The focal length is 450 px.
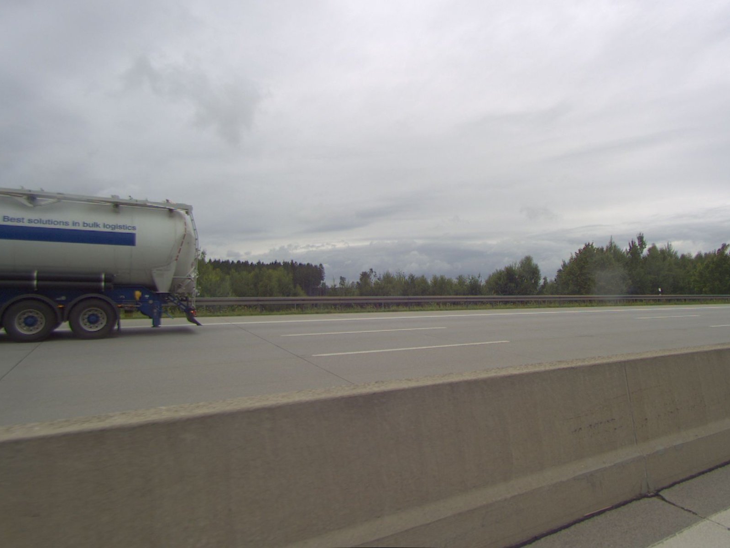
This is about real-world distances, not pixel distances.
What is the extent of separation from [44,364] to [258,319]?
8229 mm

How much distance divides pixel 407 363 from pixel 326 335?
422cm

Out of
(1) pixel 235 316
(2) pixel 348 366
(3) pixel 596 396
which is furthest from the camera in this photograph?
(1) pixel 235 316

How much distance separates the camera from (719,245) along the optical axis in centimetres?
5067

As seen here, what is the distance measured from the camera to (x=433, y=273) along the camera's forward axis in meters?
78.6

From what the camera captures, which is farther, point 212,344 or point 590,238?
point 590,238

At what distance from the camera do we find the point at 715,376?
12.8 ft

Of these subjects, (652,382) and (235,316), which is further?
(235,316)

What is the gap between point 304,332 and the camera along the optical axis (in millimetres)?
13330

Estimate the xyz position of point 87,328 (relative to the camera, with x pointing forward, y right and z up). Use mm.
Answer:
(13634, -8131, -1549)

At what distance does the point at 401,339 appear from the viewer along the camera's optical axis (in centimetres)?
1250

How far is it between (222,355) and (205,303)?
16.1 ft

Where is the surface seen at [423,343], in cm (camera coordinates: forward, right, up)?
(1162, 154, -174)

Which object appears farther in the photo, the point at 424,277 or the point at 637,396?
the point at 424,277

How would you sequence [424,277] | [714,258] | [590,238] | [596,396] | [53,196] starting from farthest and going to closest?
[424,277] > [714,258] > [590,238] > [53,196] > [596,396]

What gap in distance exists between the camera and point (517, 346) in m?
11.3

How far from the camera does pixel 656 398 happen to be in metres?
3.38

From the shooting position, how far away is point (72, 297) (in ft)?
40.9

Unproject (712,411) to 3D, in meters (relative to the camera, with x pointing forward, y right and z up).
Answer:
(3.76, 3.04, -1.15)

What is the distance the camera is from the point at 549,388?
2873 millimetres

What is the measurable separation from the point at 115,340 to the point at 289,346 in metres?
4.34

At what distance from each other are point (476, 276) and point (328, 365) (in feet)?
224

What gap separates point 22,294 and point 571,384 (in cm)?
1350
